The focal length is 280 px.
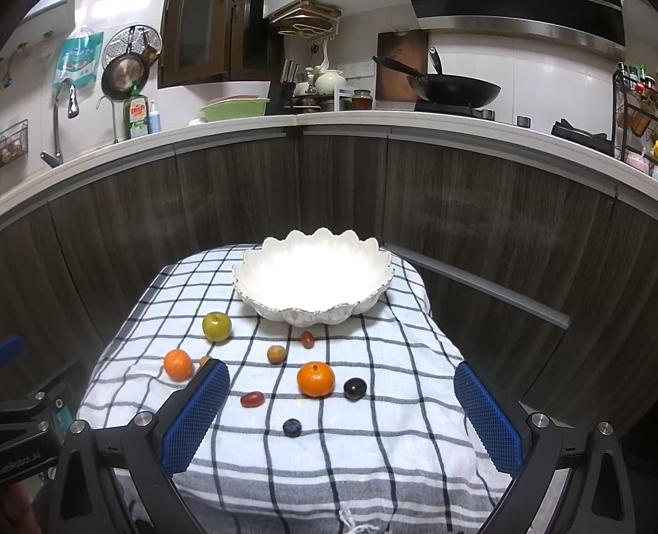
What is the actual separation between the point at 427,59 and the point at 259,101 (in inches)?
30.13

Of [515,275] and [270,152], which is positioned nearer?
[515,275]

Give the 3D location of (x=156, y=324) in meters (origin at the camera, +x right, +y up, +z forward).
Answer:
(-0.320, -0.101, 0.427)

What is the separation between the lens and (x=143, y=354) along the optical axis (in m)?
0.36

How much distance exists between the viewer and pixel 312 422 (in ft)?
0.91

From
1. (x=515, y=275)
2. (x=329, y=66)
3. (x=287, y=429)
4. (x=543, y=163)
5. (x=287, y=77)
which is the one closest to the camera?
(x=287, y=429)

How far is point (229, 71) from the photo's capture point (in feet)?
3.63

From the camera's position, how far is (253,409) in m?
0.29

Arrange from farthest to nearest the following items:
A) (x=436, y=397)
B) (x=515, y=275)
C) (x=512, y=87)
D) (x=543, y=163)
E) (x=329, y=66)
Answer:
(x=329, y=66) → (x=512, y=87) → (x=515, y=275) → (x=543, y=163) → (x=436, y=397)

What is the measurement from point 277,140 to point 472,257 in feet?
2.36

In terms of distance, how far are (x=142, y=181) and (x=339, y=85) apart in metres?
1.00

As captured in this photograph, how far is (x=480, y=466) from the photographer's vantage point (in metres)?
0.20

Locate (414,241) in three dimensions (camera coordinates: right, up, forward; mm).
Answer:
(238, 72, 738)

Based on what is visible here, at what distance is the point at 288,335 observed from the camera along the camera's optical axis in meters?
0.42

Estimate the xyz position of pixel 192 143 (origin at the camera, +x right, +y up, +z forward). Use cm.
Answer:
(-39.1, 35.5, 66.1)

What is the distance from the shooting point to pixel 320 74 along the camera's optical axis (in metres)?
1.13

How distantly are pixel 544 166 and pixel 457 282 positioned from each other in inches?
15.08

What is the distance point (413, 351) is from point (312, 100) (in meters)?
1.37

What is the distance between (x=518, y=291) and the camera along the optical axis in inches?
21.93

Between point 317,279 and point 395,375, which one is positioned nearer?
point 395,375

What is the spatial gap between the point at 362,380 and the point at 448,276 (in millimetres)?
488

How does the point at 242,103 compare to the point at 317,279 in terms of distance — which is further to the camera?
the point at 242,103

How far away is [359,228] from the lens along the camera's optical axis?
868 mm
